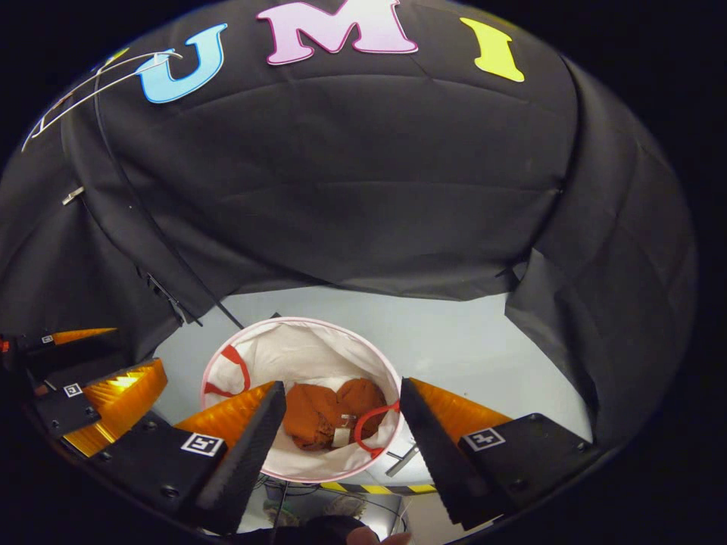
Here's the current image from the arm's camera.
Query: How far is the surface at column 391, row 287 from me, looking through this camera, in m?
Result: 0.963 m.
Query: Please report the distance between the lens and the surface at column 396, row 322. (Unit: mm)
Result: 985 mm.
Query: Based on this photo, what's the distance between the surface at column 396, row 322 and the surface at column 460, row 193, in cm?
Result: 62.3 cm.
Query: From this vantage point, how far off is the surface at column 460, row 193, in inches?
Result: 24.9 in.
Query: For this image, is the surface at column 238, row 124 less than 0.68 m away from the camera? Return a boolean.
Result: True
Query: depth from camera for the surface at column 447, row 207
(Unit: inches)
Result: 26.4 in.
